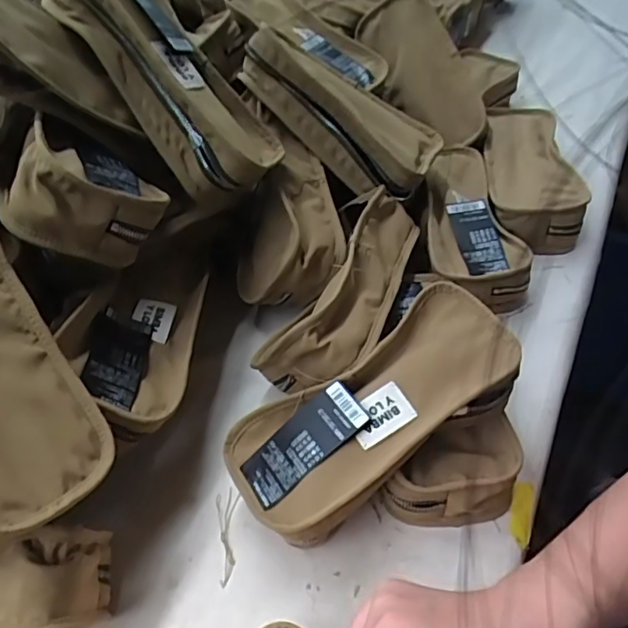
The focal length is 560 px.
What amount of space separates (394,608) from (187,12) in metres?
0.639

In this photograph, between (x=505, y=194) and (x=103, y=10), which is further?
(x=505, y=194)

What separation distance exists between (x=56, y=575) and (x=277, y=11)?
0.609 m

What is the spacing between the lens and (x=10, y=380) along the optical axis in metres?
0.289

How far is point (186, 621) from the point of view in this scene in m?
0.336

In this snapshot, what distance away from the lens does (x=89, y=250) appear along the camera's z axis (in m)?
0.350

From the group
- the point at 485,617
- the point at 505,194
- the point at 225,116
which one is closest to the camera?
the point at 485,617

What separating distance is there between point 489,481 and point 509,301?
19.5cm

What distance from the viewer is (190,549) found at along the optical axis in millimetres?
367

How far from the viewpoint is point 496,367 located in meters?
0.337

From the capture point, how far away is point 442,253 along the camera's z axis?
0.471 meters

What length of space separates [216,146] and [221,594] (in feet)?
0.964

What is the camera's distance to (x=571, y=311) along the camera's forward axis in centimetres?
48.8

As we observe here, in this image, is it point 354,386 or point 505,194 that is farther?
point 505,194

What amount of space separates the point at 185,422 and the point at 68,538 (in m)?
0.149

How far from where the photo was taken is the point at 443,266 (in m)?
0.455

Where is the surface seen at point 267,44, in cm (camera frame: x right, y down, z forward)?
(-4.0, -23.1, 48.5)

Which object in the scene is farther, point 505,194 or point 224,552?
point 505,194

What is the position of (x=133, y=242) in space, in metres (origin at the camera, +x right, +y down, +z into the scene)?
(-0.116, -0.046, 0.362)

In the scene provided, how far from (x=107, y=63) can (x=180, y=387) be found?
0.230 metres

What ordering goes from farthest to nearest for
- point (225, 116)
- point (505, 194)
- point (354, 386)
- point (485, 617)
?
point (505, 194), point (225, 116), point (354, 386), point (485, 617)

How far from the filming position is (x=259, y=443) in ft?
1.178

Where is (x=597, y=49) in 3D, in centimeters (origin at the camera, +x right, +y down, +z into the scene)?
(38.9, -36.4, 77.6)
